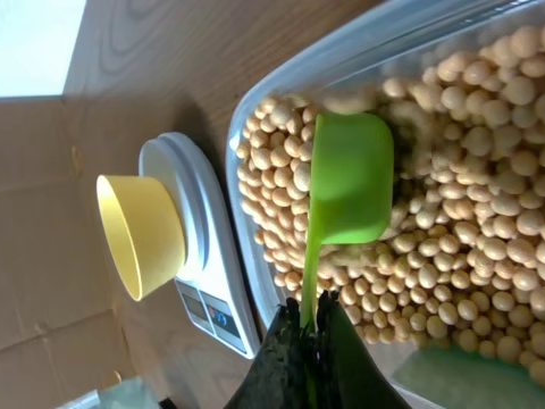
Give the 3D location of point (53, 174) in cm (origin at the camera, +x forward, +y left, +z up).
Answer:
(99.0, 56.2, 7.8)

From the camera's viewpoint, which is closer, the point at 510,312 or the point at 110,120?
the point at 510,312

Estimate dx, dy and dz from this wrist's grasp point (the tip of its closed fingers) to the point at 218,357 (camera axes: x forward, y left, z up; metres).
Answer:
(0.357, 0.071, -0.151)

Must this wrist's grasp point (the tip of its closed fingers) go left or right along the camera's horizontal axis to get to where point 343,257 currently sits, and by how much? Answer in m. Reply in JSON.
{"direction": "right", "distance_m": 0.019}

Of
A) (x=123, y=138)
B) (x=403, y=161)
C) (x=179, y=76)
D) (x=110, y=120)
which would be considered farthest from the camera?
(x=110, y=120)

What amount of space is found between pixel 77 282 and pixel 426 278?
1.081m

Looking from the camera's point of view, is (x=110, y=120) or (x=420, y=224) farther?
(x=110, y=120)

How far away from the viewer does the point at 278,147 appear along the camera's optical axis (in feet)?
0.456

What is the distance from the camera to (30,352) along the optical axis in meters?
0.964

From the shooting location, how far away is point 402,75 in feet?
0.339

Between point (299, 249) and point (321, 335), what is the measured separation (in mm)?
71

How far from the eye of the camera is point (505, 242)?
102mm

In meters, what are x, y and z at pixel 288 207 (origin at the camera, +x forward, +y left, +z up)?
(0.146, -0.007, -0.001)

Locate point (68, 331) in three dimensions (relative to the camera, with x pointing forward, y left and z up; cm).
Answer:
(100.9, 53.5, -33.4)

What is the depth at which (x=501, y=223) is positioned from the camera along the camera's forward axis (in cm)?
9.9

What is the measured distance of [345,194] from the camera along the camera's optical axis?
4.09 inches

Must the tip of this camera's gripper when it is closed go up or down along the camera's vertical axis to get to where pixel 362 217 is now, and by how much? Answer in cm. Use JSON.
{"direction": "up", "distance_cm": 3.1}

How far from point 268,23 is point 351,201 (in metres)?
0.173

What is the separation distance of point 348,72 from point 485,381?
0.101m

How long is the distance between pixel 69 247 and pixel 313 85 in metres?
1.055

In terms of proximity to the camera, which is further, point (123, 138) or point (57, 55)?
point (57, 55)

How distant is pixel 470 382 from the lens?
106 mm

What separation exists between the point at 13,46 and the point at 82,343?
2.427ft

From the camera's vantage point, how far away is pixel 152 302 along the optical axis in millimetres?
677

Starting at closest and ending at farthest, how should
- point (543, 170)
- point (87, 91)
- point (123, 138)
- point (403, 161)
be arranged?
1. point (543, 170)
2. point (403, 161)
3. point (123, 138)
4. point (87, 91)

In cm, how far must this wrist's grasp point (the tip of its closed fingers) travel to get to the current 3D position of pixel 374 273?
4.8

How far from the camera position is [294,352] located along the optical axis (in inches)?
2.89
